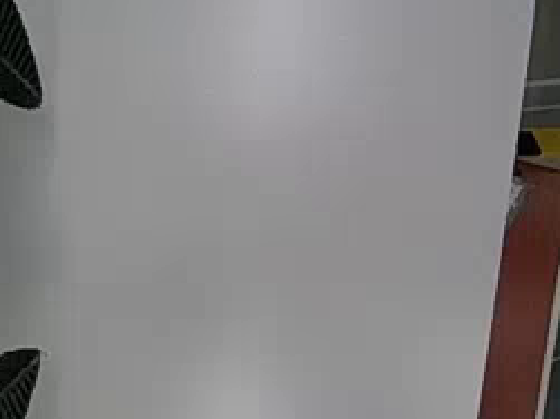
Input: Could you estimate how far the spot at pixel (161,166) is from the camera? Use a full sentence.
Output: The range from the camera to the spot at pixel (161,166) is 0.228 m.
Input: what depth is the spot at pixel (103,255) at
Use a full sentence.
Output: From where the picture was taken, the spot at pixel (103,255) is about 0.213 m away.
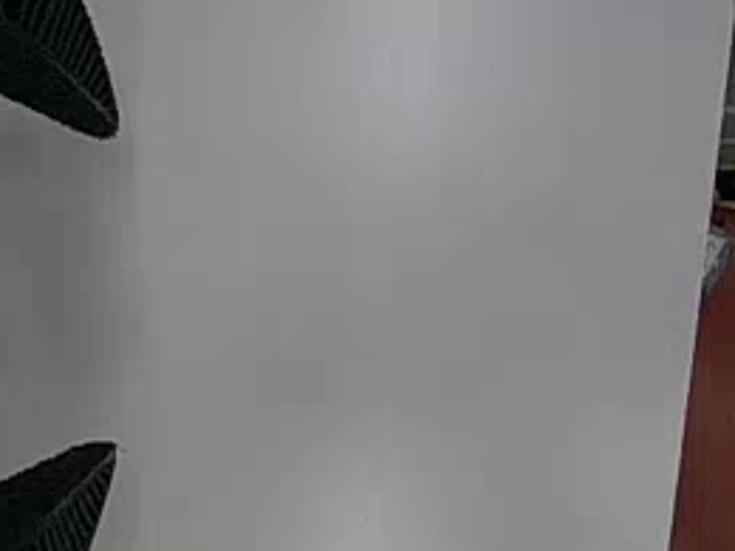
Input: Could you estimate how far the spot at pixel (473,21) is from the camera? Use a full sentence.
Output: The range from the camera to the spot at pixel (473,21) is 0.282 m.
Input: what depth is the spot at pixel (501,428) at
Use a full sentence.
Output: From where the picture was taken, the spot at pixel (501,428) is about 0.318 m away.
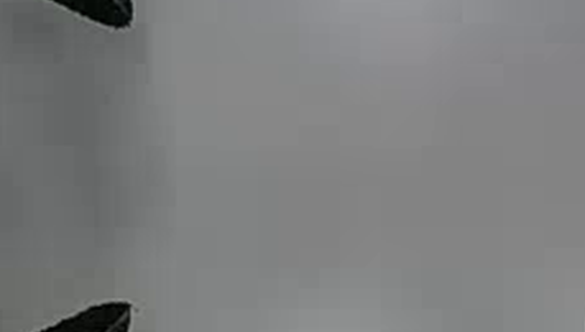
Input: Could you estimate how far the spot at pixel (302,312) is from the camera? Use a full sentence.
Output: The range from the camera to the spot at pixel (302,312) is 0.263 m.
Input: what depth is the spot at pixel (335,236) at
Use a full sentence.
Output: From where the picture was taken, the spot at pixel (335,236) is about 0.265 m away.
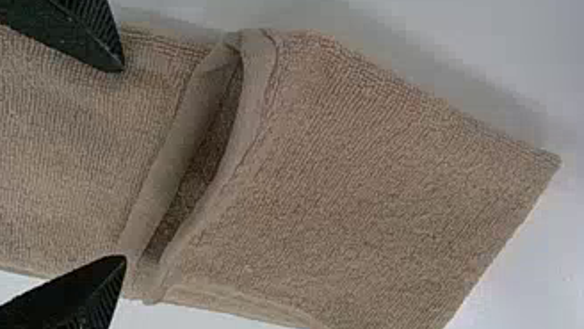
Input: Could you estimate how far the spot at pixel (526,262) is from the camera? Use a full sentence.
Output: The range from the camera to the spot at pixel (526,262) is 0.263 m.
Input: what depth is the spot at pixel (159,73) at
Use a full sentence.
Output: From where the picture was taken, the spot at pixel (159,73) is about 0.186 m away.
